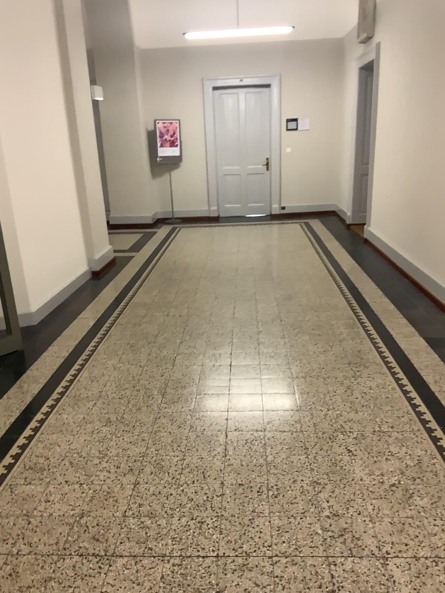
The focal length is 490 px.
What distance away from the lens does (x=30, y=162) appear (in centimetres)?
427

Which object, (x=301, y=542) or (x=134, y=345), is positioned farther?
(x=134, y=345)

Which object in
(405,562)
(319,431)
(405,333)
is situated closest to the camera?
(405,562)

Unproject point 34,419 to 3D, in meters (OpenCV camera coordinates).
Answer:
(-1.05, 0.73, 2.77)

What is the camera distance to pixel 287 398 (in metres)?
2.89

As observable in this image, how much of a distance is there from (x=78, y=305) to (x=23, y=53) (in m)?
2.23

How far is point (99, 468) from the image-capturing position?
2.34 m

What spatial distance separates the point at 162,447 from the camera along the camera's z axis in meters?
2.49

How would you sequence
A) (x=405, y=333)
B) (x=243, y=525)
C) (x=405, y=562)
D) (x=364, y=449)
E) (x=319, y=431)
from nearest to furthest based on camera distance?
1. (x=405, y=562)
2. (x=243, y=525)
3. (x=364, y=449)
4. (x=319, y=431)
5. (x=405, y=333)

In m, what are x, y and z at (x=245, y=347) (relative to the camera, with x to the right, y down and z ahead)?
(0.18, 0.42, 3.60)

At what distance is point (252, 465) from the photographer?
7.59 ft

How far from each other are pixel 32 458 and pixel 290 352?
5.97 ft

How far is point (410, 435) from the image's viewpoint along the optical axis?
8.12ft

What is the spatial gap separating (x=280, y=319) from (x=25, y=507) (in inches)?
98.3

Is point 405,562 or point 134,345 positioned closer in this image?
point 405,562

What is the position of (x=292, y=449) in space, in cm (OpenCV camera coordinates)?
(35, 79, 242)

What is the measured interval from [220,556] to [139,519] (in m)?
0.39

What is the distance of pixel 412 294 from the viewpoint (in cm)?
458

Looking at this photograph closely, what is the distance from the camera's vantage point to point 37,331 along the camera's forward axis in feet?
13.4

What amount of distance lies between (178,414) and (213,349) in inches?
34.3

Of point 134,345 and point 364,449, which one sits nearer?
point 364,449

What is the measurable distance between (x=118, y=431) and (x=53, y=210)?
2827 mm

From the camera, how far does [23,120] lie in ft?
13.6
